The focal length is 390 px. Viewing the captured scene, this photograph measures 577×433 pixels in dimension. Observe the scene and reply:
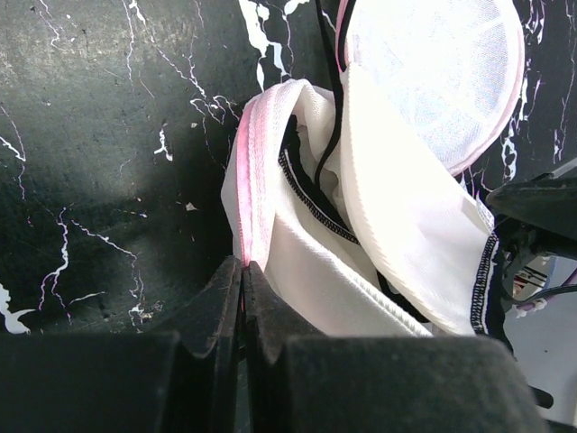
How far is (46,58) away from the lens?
15.4 cm

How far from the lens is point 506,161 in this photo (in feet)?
1.274

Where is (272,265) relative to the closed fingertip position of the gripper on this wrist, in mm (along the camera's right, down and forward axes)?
(12, 0, 5)

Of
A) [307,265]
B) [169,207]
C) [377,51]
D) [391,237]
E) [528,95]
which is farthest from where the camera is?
[528,95]

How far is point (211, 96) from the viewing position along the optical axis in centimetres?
20.1

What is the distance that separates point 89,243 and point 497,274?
0.686 ft

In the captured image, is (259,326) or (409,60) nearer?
(259,326)

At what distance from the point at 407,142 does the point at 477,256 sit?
7.0 centimetres

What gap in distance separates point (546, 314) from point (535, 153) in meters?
0.217

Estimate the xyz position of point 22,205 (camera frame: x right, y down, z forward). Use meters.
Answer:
(-0.116, -0.005, 0.157)

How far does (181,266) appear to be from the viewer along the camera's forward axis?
208mm

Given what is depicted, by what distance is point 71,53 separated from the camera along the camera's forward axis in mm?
159

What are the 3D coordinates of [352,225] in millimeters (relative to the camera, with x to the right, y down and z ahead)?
(27, 4, 170)

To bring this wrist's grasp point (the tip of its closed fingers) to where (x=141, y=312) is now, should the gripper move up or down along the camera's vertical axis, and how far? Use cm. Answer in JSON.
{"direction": "down", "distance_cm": 3.2}

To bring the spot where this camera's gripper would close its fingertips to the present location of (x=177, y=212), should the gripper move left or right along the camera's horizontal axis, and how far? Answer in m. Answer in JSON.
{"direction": "left", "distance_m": 0.040}

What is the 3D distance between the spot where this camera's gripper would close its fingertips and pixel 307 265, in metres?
0.025

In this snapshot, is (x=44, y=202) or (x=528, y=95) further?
(x=528, y=95)

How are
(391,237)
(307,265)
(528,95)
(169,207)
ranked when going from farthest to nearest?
1. (528,95)
2. (169,207)
3. (391,237)
4. (307,265)

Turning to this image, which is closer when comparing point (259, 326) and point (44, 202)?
point (259, 326)

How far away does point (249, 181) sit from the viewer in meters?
0.148

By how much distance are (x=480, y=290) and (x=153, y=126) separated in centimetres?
18.2

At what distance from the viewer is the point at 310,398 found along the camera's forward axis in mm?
31

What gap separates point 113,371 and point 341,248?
0.513ft

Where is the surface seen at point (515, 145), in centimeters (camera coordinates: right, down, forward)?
(21.5, -6.7, 39.4)

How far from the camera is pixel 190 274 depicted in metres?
0.212

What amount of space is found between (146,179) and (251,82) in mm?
79

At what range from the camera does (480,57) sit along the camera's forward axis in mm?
315
